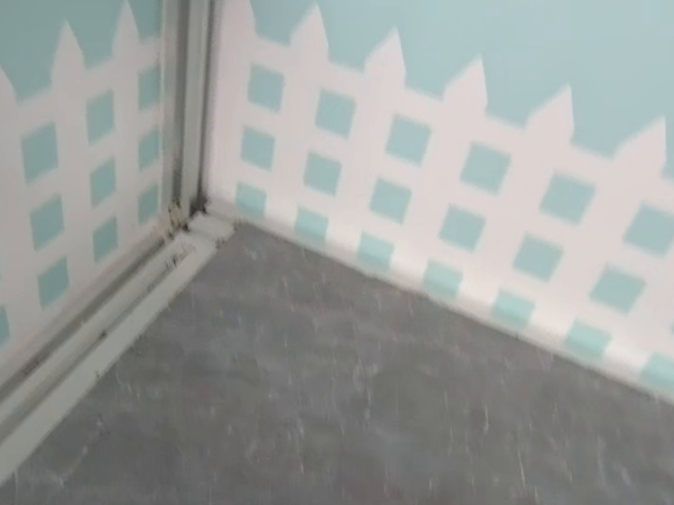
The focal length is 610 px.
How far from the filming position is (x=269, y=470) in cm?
32.9

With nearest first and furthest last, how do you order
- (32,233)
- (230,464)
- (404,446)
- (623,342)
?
1. (230,464)
2. (404,446)
3. (32,233)
4. (623,342)

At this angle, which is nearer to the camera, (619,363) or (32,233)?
(32,233)

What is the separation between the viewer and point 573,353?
1.652 ft

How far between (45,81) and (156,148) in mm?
154

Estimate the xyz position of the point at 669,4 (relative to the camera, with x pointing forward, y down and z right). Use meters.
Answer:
(0.379, -0.134, 0.193)

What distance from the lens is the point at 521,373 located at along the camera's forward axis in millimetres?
432

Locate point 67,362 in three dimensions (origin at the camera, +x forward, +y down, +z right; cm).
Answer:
(36.0, 6.4, -16.8)

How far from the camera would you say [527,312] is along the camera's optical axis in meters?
0.501

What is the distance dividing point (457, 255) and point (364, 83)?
0.484ft

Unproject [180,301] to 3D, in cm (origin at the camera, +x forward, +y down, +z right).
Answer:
(41.2, 3.3, -10.9)

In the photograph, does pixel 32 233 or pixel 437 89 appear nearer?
pixel 32 233

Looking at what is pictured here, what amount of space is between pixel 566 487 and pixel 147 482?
0.799 ft

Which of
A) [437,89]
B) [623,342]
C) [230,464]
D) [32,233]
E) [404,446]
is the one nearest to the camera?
[230,464]

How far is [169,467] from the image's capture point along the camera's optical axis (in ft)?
1.036

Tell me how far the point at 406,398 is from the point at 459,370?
0.166 ft

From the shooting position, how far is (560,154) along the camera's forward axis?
1.437 feet

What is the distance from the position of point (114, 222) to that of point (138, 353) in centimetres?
14.6

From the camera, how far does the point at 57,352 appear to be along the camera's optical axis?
376 millimetres

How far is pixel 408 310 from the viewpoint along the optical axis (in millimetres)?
457

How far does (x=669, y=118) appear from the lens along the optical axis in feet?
1.335

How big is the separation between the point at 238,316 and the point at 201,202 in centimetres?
16.4

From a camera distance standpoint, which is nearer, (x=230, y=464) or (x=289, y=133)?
(x=230, y=464)
